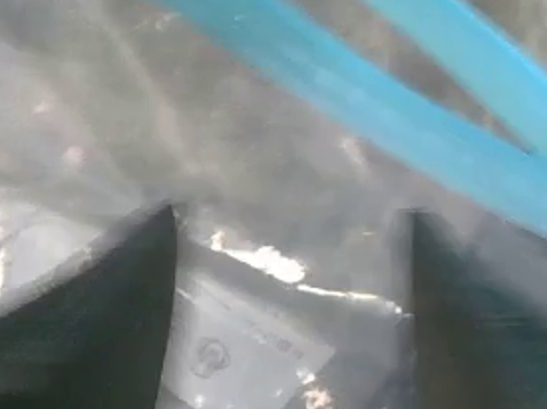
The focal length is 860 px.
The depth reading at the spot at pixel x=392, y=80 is 238 millimetres.
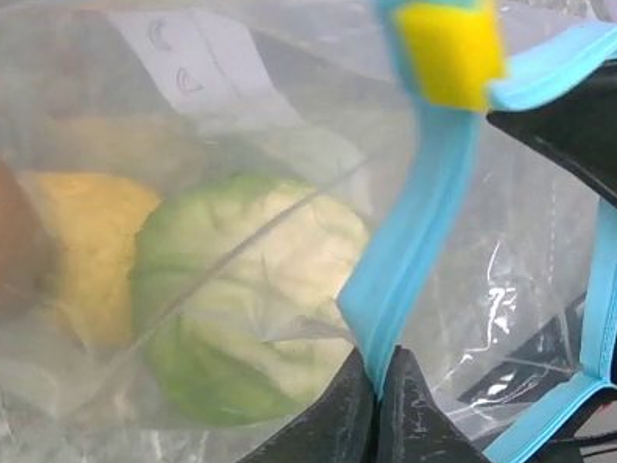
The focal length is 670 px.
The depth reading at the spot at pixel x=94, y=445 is 349 millimetres.
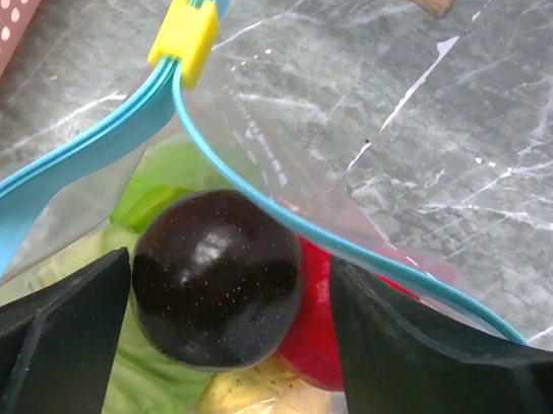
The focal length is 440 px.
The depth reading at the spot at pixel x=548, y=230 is 329 millimetres.
